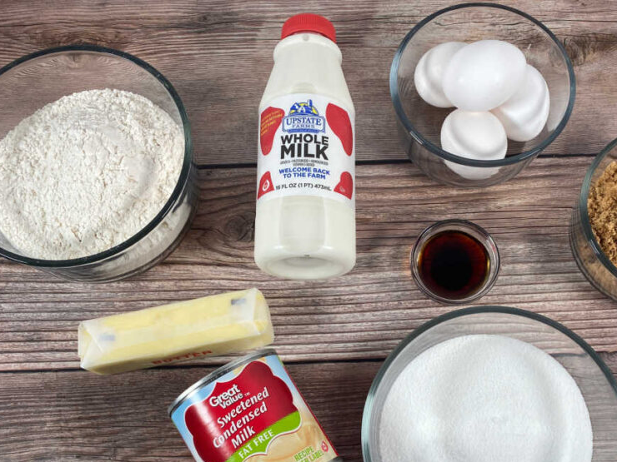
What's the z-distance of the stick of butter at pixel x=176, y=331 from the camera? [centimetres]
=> 42.1 cm
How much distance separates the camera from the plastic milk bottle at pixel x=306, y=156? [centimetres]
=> 40.6 cm
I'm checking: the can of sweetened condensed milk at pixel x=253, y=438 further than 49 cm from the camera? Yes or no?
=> no
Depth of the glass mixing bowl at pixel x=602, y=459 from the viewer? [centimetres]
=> 41.6 cm
